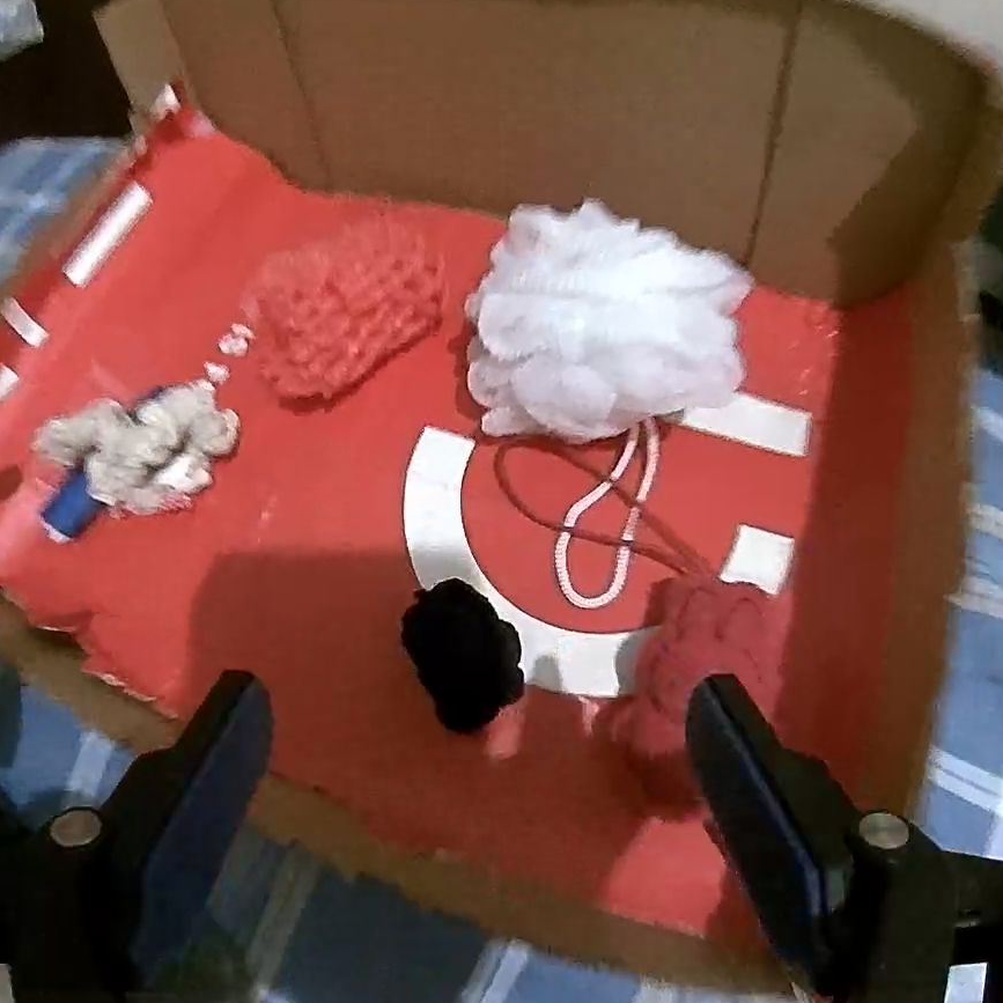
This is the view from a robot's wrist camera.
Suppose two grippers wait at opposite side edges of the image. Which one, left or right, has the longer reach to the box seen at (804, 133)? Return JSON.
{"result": "left"}
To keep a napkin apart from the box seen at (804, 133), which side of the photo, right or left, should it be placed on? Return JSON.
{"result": "left"}
